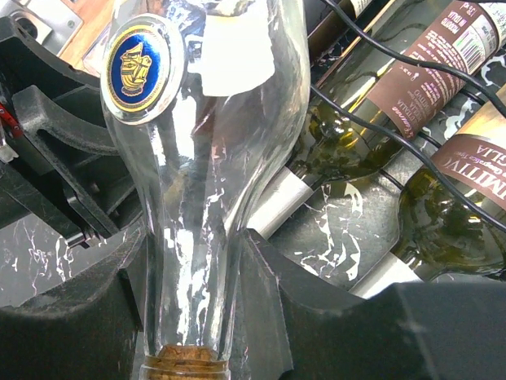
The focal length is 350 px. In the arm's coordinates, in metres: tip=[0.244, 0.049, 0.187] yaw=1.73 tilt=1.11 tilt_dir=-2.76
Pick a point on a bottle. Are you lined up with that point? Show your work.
Bottle: pixel (446, 31)
Where the gripper would land if lowered vertically: (196, 233)
Error right in the image ≈ 0.122 m
Error up in the image ≈ 0.118 m
Image right, in the arm's axes = (cos(yaw), sin(yaw)) = (cos(1.73), sin(1.73)) = (-0.159, 0.987)
Image up, in the arm's axes = (-sin(yaw), cos(yaw)) = (-0.987, -0.159)
Move = error right · image right + error up · image up = 0.122 · (-0.159, 0.987) + 0.118 · (-0.987, -0.159) = (-0.136, 0.102) m
Target = tip + move = (0.244, 0.049) + (-0.136, 0.102) = (0.108, 0.151) m
Length of the move = √((-0.136)² + 0.102²) = 0.170 m
Lined up (within 0.02 m)? 0.170 ≥ 0.02, so no
